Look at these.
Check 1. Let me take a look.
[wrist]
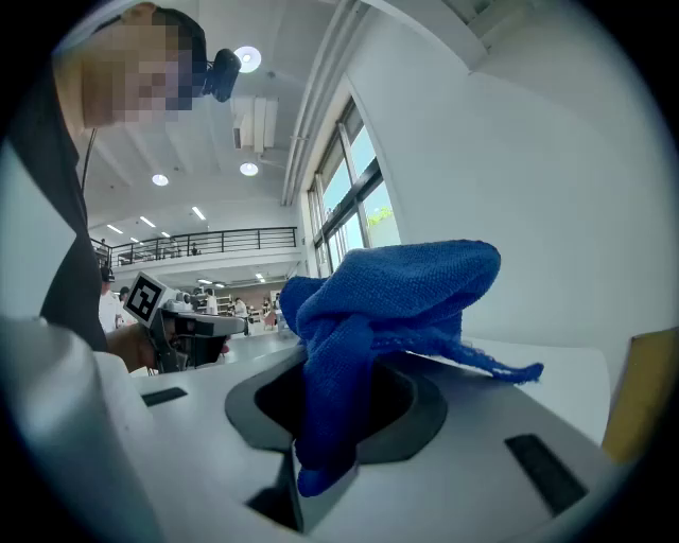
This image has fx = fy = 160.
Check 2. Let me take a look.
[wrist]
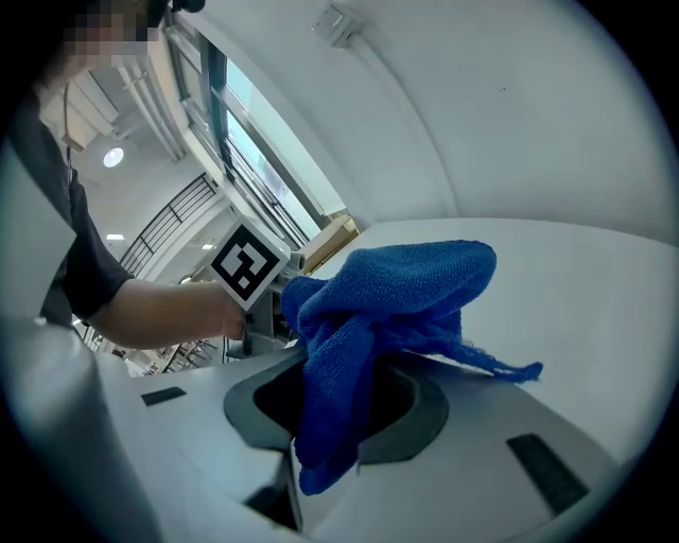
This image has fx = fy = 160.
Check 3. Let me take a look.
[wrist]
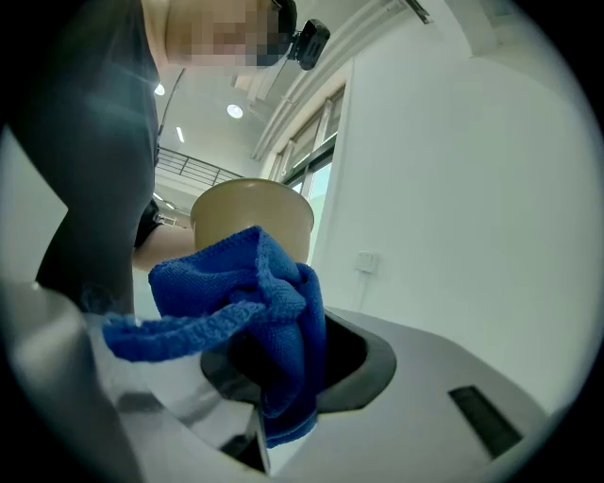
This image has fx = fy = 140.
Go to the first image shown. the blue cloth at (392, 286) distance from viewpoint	0.07 meters
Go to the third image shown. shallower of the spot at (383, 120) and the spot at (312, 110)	The spot at (383, 120)
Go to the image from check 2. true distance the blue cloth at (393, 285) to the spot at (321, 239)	0.60 meters
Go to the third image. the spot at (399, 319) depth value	0.38 meters
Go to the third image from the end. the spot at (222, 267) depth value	4.83 meters
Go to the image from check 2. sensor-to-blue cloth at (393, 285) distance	0.07 meters
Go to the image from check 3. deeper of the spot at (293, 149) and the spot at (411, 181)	The spot at (293, 149)
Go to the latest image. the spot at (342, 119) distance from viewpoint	1.20 meters
